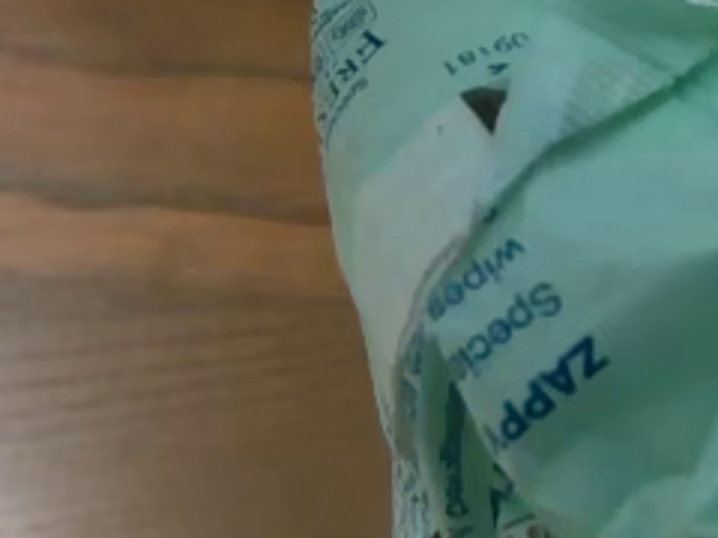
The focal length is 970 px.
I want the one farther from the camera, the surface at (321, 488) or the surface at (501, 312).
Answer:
The surface at (321, 488).
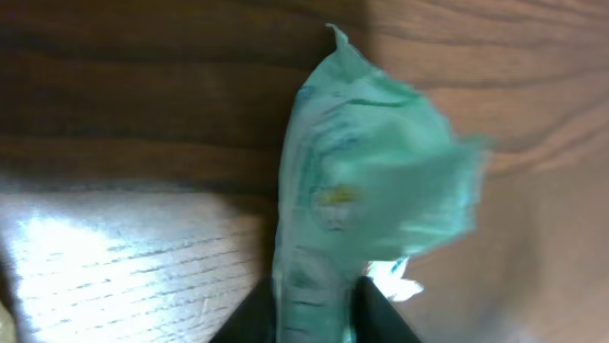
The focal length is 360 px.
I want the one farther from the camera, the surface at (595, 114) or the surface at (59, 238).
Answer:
The surface at (595, 114).
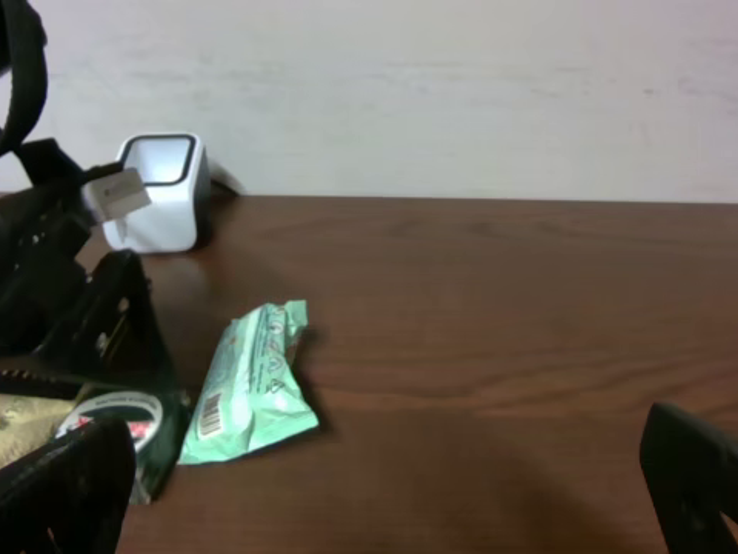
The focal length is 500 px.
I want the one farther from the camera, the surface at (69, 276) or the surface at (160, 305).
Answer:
The surface at (160, 305).
